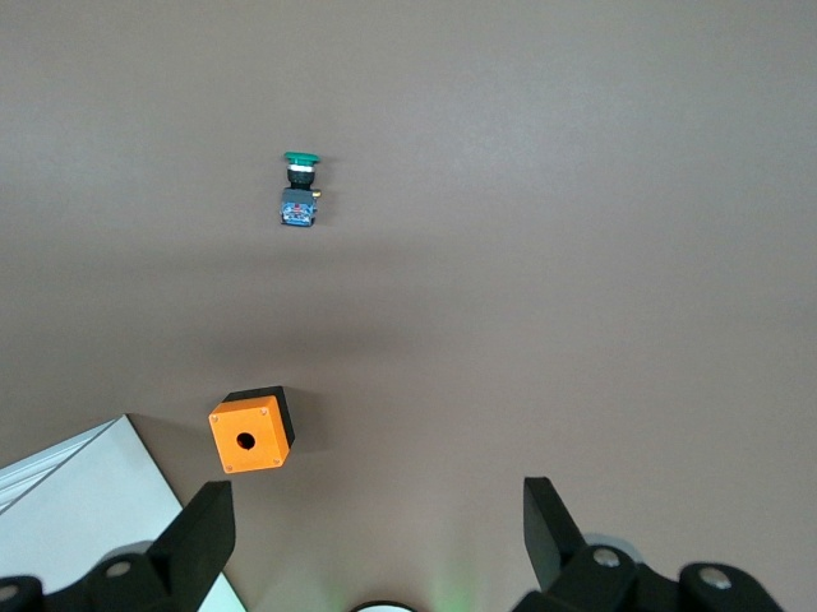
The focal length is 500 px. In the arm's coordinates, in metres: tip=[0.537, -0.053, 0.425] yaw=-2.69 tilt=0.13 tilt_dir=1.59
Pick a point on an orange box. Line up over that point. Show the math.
Orange box: pixel (250, 423)
Going straight down, the gripper lands at: (417, 275)
Error right in the picture ≈ -0.192 m
Error up in the picture ≈ -0.164 m
Picture right, in the arm's axes = (cos(yaw), sin(yaw)) = (cos(-2.69), sin(-2.69)) = (-0.900, -0.436)
Picture up, in the arm's axes = (-sin(yaw), cos(yaw)) = (0.436, -0.900)
Move = error right × picture right + error up × picture up = -0.192 × (-0.900, -0.436) + (-0.164) × (0.436, -0.900) = (0.101, 0.231) m
Goal = tip + move = (0.537, -0.053) + (0.101, 0.231) = (0.638, 0.178) m
Distance to move = √(0.101² + 0.231²) = 0.252 m
Already lined up (within 0.02 m)? 0.252 ≥ 0.02, so no
